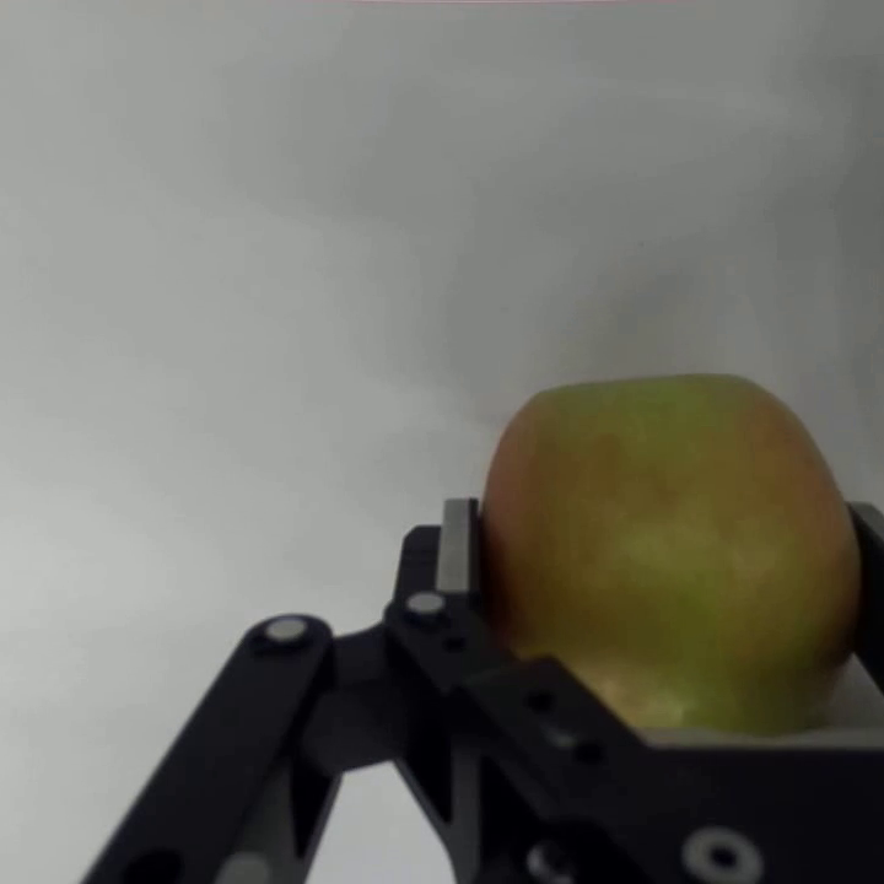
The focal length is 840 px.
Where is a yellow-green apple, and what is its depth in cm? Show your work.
Location: (679, 539)
Endpoints: (485, 555), (860, 555)
Span in the image = 860 - 485 = 375 px
Actual span ~ 6.3 cm
Depth = focal length * actual span / span in the image = 840 * 6.3 / 375 = 14.1 cm
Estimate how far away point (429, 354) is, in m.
0.174
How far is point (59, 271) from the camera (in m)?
0.167
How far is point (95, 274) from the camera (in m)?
0.167
